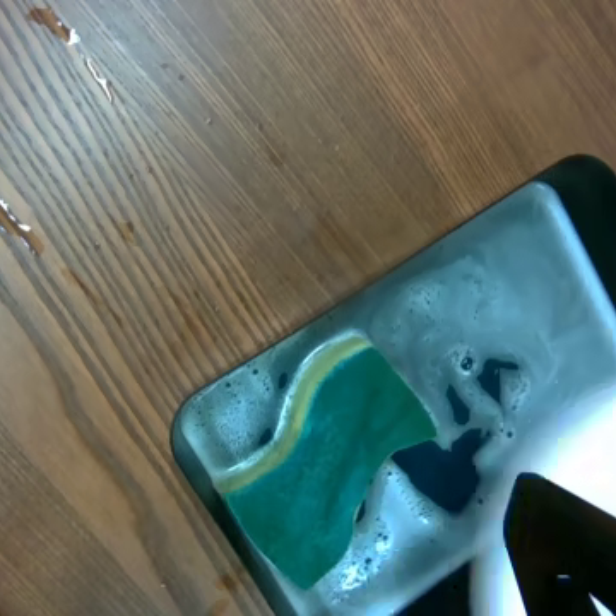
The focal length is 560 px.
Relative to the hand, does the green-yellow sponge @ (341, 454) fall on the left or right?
Right.
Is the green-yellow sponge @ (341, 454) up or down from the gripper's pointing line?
Down.
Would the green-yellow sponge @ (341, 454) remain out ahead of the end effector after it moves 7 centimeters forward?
Yep.
